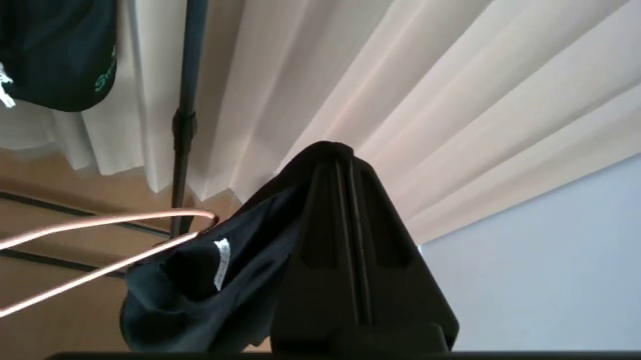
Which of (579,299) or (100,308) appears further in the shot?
(100,308)

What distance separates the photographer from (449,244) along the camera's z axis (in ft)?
4.276

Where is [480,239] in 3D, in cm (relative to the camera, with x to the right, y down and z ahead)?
(58.9, 21.3, 117.0)

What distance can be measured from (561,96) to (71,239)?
1367 mm

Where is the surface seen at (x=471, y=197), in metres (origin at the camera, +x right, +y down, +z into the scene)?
(0.512, 0.056, 1.078)

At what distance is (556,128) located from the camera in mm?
767

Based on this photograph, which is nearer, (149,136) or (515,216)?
(149,136)

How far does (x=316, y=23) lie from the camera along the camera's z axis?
62.8 cm

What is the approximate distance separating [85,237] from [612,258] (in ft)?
4.801

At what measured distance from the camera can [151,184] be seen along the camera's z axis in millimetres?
1124

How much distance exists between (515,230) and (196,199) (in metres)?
1.105

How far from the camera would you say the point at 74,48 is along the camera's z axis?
1.627 feet

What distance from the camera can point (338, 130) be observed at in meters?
0.878

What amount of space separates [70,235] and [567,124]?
4.628ft

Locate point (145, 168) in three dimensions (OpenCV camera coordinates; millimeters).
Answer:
(-571, -41, 1081)

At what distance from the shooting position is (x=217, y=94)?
741 millimetres

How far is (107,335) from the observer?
94.0 cm

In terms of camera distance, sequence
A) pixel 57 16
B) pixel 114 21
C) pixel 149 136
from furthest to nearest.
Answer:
pixel 149 136 → pixel 114 21 → pixel 57 16

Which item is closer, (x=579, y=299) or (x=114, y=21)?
(x=114, y=21)

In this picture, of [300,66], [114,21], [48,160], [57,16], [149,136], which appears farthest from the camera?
[48,160]

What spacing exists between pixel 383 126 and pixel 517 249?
2.090 feet

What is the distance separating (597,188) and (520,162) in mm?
208

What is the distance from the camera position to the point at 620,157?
81.9 centimetres
